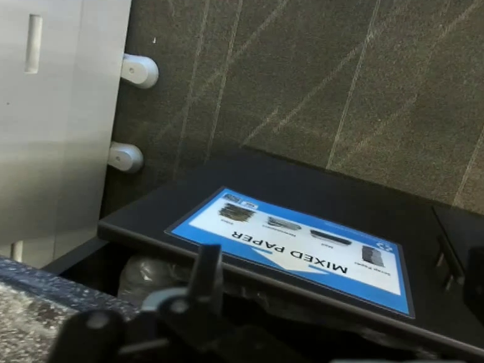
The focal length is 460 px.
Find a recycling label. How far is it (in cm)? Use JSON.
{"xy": [288, 240], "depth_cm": 59.3}
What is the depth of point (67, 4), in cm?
87.2
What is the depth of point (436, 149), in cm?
105.2
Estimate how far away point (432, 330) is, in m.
0.469
